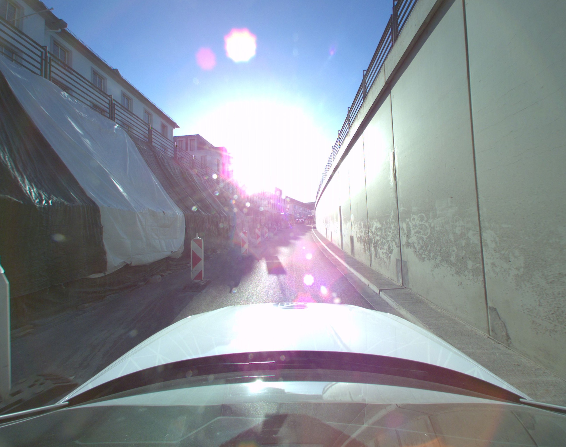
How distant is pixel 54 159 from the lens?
4.17 meters

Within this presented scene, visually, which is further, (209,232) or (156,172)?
(209,232)

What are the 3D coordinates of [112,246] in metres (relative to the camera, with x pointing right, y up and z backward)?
(-3.80, -0.51, -4.61)

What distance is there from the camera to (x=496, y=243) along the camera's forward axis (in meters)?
2.42

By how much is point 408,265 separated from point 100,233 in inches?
246

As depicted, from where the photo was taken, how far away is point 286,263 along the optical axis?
7905mm

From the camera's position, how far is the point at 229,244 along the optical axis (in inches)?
482

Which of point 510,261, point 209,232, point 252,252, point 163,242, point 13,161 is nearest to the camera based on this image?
point 510,261

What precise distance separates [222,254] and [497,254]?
32.0 ft

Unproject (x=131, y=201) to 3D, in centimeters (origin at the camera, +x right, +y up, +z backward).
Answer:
(-400, 53, -545)

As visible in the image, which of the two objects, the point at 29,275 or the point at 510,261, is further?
the point at 29,275

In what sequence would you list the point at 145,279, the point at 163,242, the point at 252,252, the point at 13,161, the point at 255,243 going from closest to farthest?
the point at 13,161, the point at 145,279, the point at 163,242, the point at 252,252, the point at 255,243

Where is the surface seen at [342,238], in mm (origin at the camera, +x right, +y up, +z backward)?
(2712, -791, -10312)

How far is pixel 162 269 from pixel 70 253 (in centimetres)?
296

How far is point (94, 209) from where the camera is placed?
13.8 ft

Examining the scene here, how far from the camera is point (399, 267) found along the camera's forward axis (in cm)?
468

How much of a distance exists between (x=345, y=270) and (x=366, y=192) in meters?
2.50

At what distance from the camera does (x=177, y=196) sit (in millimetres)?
8521

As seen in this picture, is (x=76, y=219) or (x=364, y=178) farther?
(x=364, y=178)

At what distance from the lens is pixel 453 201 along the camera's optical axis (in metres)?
3.03

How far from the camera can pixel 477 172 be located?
2.62m

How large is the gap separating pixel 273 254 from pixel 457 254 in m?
7.77

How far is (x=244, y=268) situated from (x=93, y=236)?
13.1 feet
